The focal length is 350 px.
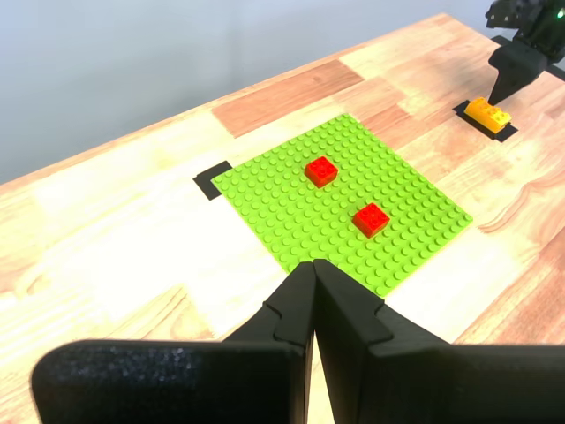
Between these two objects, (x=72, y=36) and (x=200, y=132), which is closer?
(x=200, y=132)

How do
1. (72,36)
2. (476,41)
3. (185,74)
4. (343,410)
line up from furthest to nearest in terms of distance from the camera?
(185,74) > (72,36) > (476,41) > (343,410)

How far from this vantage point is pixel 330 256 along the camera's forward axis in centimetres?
41.3

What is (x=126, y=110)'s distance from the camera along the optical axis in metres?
1.07

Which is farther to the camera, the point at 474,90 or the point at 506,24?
the point at 474,90

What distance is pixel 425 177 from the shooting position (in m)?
0.51

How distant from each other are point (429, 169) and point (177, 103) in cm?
92.1

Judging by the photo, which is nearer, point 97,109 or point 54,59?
point 54,59

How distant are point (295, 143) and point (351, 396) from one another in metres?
0.47

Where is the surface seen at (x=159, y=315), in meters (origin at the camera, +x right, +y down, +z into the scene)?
(-0.126, 0.109, 0.361)

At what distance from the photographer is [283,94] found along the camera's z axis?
58.9 cm

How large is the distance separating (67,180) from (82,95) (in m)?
0.64

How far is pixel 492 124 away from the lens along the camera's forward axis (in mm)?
574

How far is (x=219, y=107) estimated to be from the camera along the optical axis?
55.7 centimetres

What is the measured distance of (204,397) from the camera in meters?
0.04

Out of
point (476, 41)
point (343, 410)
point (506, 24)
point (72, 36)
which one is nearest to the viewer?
point (343, 410)

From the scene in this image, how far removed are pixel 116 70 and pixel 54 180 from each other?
2.133 ft

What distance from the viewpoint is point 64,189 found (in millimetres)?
443

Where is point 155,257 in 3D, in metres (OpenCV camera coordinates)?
(-0.143, 0.053, 0.398)

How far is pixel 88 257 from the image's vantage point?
1.285 feet

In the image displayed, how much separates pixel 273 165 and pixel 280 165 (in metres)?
0.01

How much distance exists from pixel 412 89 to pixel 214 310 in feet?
1.71

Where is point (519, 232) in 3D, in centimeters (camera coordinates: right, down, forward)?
(32.1, 2.9, 46.1)
